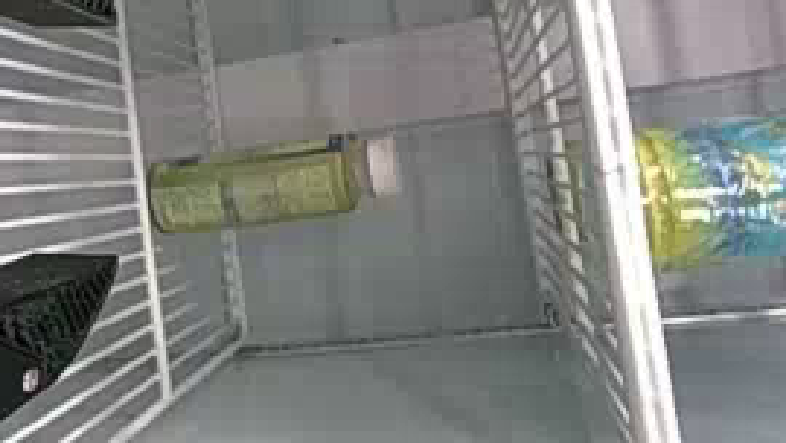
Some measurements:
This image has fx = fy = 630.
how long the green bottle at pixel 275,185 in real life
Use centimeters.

approx. 17.0 centimeters

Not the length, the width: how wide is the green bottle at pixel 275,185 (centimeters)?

approx. 5.2 centimeters

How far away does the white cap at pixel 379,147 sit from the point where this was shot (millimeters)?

approx. 429 millimeters

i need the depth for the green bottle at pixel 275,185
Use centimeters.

approx. 42.9 centimeters

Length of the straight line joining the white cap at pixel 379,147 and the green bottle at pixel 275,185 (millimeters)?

approx. 75 millimeters

